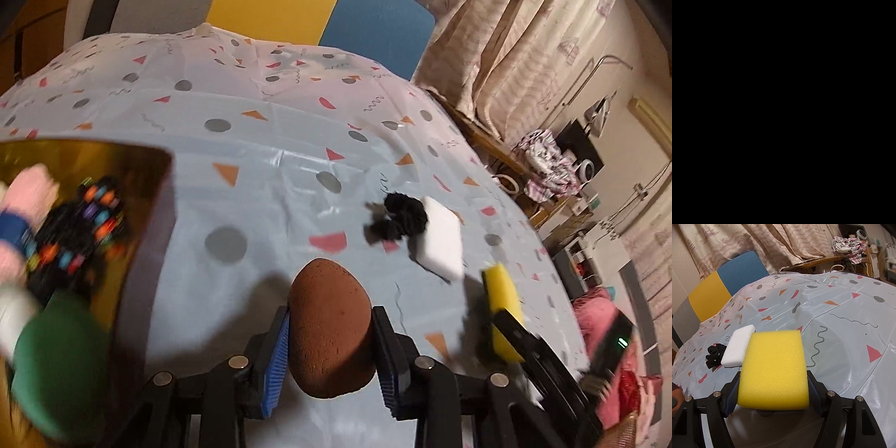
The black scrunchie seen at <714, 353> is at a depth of 188 mm.
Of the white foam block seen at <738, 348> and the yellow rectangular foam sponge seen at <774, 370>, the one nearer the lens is the yellow rectangular foam sponge.
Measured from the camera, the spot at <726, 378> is 165 mm away.
